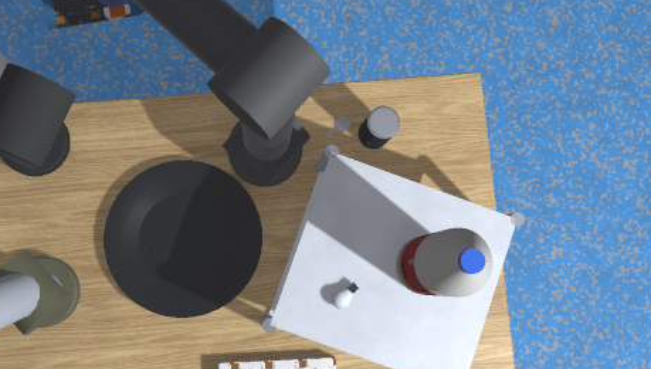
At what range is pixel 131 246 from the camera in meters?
1.632

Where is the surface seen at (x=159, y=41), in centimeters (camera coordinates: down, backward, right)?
(-35.7, -245.8, -41.6)

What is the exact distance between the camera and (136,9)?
5.041 ft

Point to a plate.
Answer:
[183, 239]

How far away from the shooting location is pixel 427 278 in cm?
125.6

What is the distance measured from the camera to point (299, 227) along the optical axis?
1657 mm

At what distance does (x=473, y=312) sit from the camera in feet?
4.862

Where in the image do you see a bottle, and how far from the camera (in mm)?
(446,263), 1213 mm

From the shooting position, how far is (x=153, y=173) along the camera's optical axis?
163.7cm

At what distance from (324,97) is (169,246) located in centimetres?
36.4

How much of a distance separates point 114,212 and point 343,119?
41.5cm

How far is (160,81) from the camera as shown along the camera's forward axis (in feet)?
8.032

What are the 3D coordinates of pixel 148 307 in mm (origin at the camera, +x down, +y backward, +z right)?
(199, -1613, -289)

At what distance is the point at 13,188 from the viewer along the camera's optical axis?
64.26 inches
